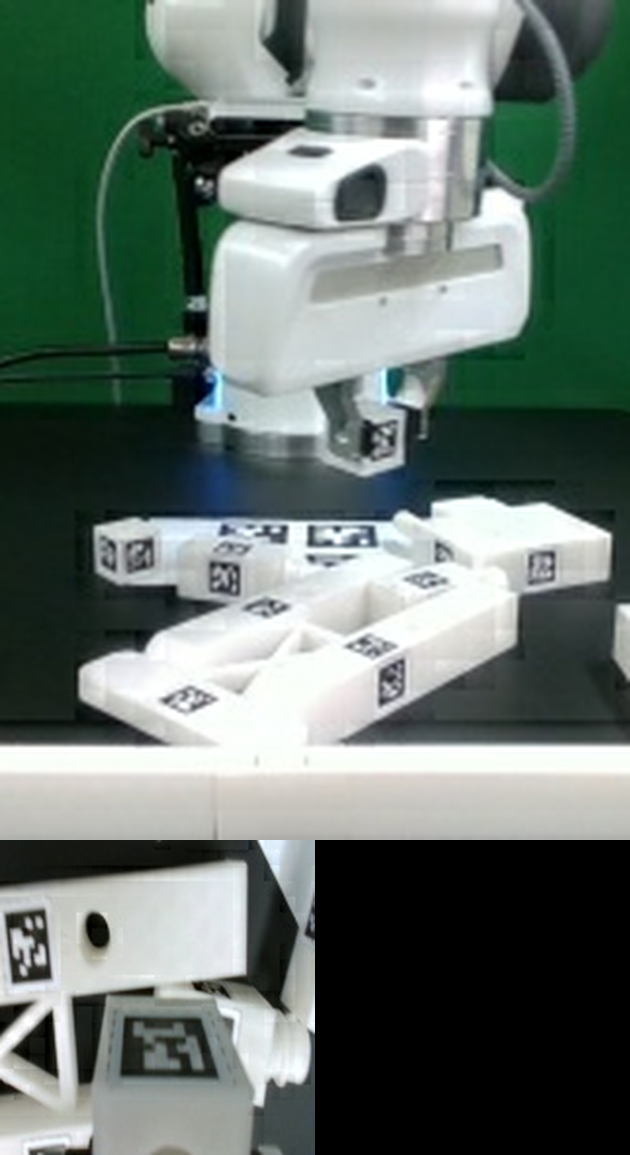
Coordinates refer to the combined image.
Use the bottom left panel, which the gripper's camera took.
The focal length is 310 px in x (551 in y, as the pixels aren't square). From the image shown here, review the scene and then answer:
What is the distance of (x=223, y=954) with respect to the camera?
161 millimetres

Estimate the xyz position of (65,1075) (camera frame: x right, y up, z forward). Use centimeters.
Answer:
(-5.2, -2.5, 17.1)

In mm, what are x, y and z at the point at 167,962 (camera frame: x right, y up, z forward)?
(5, 10, 160)

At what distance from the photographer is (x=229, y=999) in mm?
166

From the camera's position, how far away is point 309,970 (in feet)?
0.584

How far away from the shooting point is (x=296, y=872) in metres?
0.188

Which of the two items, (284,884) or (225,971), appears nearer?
(225,971)

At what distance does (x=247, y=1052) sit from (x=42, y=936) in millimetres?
111

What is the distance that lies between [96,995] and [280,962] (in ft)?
0.373

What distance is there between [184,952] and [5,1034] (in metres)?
0.103

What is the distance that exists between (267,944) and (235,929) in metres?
0.042

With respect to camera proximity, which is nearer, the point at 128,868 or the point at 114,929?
the point at 114,929

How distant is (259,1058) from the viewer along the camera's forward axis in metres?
0.169

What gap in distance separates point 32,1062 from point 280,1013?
149mm

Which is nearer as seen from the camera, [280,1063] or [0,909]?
[0,909]

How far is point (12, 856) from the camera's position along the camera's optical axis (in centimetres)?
17.2

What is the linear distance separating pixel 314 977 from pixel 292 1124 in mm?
66

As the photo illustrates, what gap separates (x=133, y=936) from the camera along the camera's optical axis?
0.156 meters

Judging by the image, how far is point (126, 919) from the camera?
154 mm

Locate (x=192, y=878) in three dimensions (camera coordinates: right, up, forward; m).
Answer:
(0.017, 0.033, 0.155)

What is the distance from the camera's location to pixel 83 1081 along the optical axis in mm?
195
